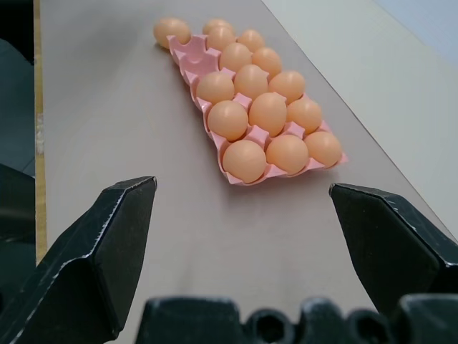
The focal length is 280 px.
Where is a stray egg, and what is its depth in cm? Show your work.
Pixel: (244, 158)
Edge pixels: (227, 149), (263, 170)
Size in pixels = sqrt((263 - 227)**2 + (170 - 149)**2) = 42 px
Physical size ~ 3.7 cm
Depth = focal length * physical size / size in pixels = 280 * 3.7 / 42 = 24.7 cm
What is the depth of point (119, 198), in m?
0.071
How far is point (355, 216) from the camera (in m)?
0.087
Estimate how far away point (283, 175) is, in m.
0.258
